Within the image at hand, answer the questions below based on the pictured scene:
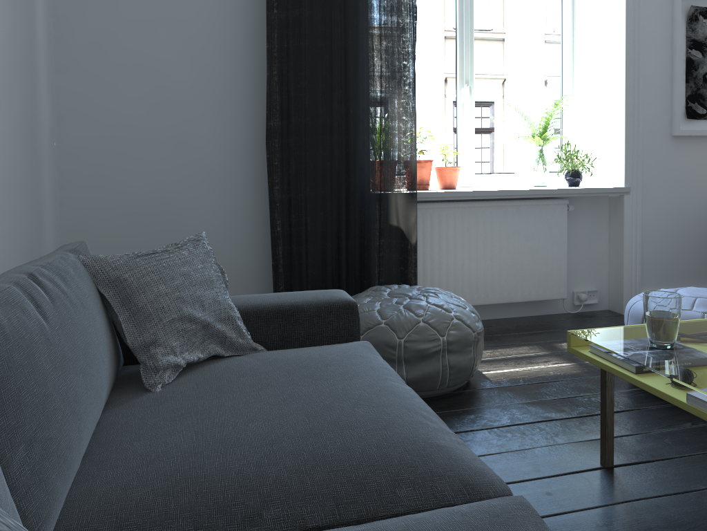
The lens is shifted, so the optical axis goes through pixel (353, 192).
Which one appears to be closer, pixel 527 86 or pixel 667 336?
pixel 667 336

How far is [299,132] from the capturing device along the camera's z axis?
2987 mm

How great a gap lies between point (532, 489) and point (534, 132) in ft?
8.21

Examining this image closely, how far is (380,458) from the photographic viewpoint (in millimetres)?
1095

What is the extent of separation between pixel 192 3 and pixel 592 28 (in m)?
2.48

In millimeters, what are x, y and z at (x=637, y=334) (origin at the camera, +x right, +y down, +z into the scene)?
(3404, 1700, 7285)

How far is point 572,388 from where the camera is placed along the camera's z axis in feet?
8.12

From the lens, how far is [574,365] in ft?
9.03

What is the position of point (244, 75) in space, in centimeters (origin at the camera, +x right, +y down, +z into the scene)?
(-55, -59, 309)

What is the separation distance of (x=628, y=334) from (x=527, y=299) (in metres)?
4.62

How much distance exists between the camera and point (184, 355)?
1584 millimetres

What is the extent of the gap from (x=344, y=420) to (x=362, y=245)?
1905 mm

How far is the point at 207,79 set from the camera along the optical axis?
3044 millimetres

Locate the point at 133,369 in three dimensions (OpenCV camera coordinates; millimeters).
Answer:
(-604, 485, 1671)

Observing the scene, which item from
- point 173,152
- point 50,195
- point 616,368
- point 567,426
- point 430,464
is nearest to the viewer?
point 430,464

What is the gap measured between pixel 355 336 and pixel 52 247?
1640mm

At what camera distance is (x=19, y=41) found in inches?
92.9

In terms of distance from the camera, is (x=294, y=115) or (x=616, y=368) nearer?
(x=616, y=368)

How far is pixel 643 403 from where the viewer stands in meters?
2.31

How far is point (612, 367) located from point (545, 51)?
281 cm

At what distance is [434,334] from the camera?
7.64 ft

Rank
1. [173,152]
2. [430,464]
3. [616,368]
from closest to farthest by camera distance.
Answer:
[430,464], [616,368], [173,152]

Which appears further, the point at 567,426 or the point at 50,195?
the point at 50,195
